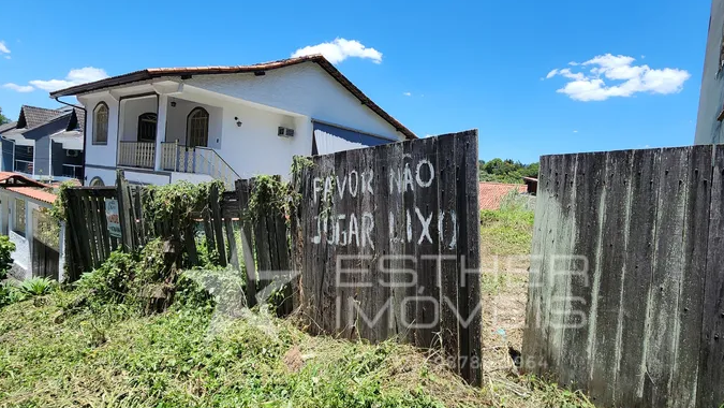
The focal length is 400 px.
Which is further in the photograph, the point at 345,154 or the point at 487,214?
the point at 487,214

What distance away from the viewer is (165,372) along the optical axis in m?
2.89

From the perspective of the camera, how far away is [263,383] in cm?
268

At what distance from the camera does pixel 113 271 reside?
4774mm

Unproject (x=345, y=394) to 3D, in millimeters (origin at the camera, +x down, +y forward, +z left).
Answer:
(1109, 2349, 84)

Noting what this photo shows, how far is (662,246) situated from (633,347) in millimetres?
609

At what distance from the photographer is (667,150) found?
209 cm

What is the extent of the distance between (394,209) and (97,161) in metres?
16.6

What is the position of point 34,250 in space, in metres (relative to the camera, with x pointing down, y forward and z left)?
(0.93, 8.66, 6.44)

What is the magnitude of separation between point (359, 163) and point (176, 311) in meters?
2.43

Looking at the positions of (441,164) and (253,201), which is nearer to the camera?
(441,164)

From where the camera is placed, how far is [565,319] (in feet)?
8.17

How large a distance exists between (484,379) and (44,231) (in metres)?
8.60

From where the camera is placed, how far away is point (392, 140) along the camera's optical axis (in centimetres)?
1860

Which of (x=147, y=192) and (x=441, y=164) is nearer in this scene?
(x=441, y=164)

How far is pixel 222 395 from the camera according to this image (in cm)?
258

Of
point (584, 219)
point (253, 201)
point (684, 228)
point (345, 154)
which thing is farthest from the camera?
point (253, 201)

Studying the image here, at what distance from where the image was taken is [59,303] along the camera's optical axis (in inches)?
186

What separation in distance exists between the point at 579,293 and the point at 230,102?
13046 mm

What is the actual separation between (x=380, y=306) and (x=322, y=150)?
40.4 ft

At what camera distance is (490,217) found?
41.4 feet

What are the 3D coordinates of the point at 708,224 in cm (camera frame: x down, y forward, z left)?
(11, 192, -180)

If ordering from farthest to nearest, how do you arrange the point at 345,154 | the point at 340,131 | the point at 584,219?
the point at 340,131 → the point at 345,154 → the point at 584,219
